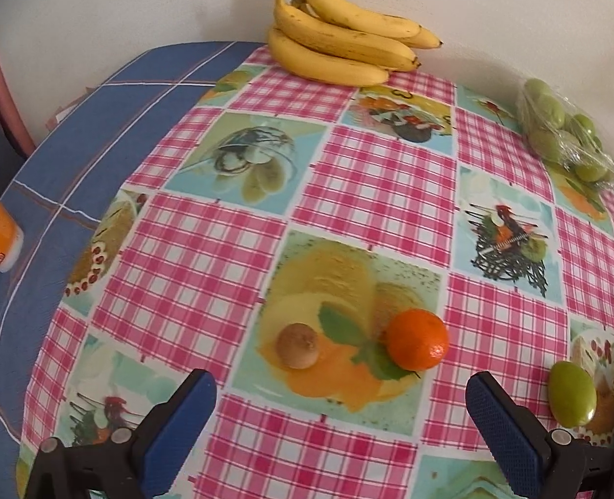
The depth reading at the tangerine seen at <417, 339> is 14.6 centimetres.
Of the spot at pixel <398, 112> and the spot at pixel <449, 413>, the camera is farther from the spot at pixel <398, 112>.
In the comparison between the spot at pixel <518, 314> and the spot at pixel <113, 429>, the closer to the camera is the spot at pixel <113, 429>.
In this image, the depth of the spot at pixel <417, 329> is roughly 14.9 centimetres.
